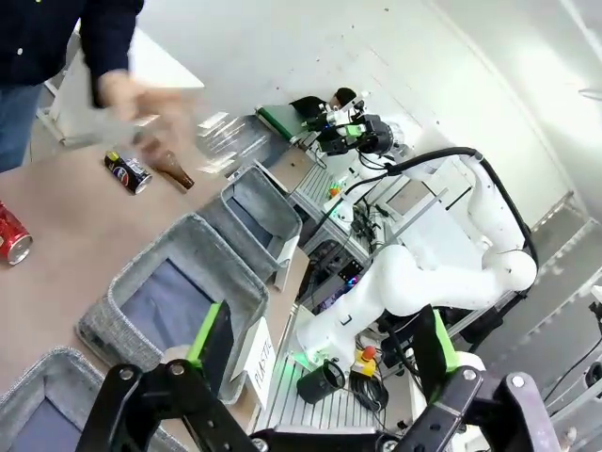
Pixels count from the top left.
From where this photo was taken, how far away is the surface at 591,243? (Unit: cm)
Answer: 214.8 centimeters from the camera.
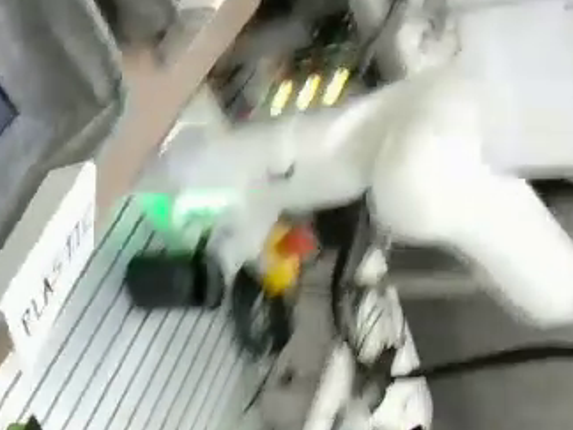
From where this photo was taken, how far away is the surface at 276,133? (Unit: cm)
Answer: 76.4 centimeters from the camera.
